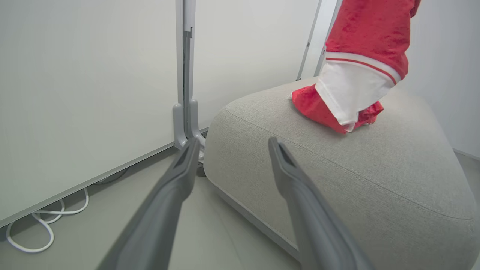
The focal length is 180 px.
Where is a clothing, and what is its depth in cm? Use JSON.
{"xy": [367, 37], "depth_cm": 30.1}
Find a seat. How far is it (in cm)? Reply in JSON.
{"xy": [356, 179], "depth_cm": 29.8}
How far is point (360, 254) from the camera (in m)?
0.049
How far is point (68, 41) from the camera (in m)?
0.377
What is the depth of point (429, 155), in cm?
33.3
